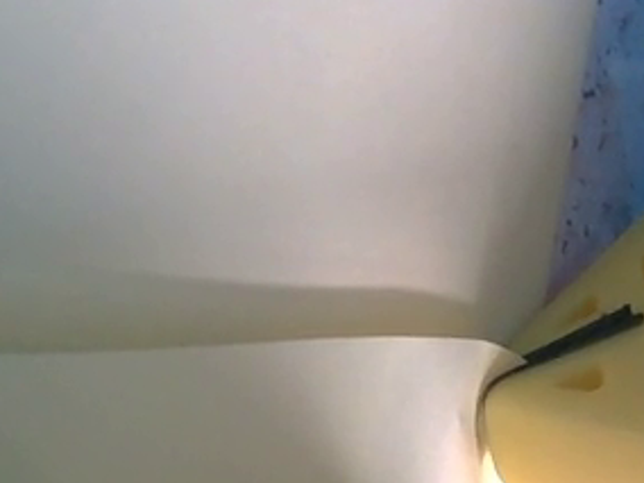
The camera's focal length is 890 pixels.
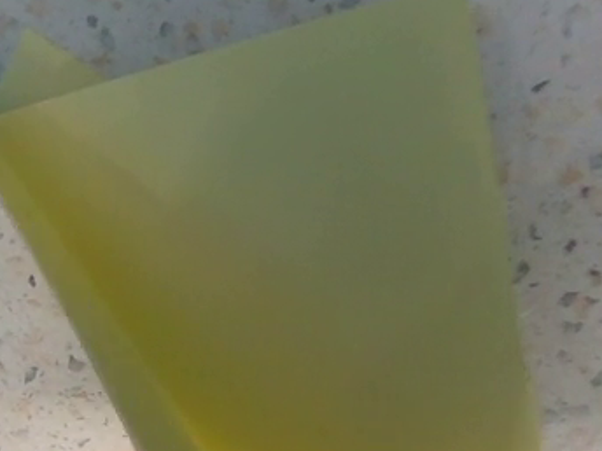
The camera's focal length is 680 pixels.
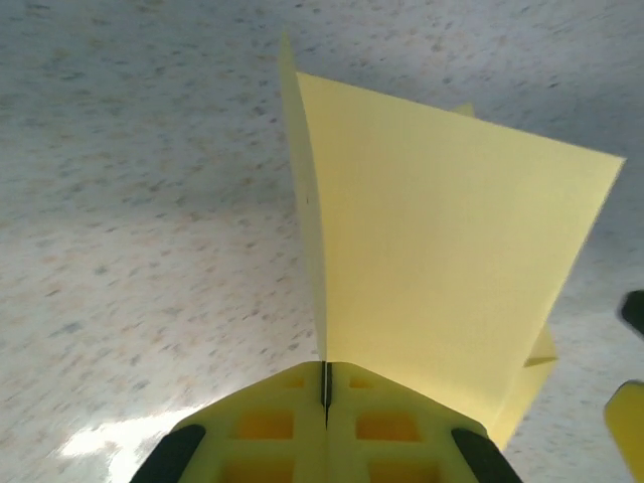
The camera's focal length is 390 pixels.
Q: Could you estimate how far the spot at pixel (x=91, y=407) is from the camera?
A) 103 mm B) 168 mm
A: B
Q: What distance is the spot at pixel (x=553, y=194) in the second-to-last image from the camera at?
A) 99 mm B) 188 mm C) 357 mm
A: A
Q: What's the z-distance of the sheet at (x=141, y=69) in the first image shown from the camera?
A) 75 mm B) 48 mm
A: A
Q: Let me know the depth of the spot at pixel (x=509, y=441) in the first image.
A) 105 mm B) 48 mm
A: A
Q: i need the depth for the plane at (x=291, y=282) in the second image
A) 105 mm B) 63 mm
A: A
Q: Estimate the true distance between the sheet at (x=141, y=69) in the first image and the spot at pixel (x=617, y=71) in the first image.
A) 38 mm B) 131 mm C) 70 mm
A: C
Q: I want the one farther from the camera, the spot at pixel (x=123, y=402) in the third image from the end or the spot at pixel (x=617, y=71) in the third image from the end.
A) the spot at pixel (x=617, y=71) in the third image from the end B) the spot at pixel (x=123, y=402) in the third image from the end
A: A
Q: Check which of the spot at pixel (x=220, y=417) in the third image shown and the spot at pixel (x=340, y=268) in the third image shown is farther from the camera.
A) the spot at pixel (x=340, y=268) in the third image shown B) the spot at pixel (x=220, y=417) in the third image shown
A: A
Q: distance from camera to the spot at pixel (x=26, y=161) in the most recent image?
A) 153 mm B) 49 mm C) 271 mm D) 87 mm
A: A
